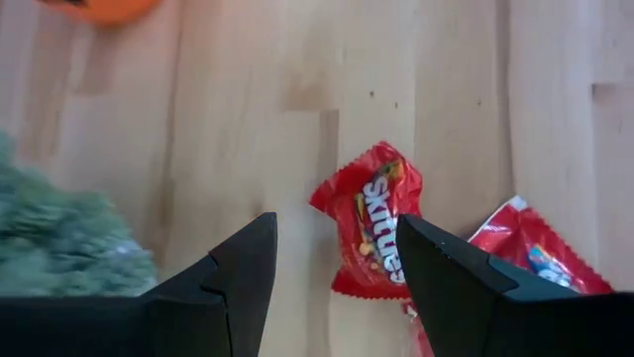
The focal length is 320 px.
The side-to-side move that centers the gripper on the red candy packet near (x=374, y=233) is 0.02 meters right.
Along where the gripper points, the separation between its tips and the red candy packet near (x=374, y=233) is 0.04 meters.
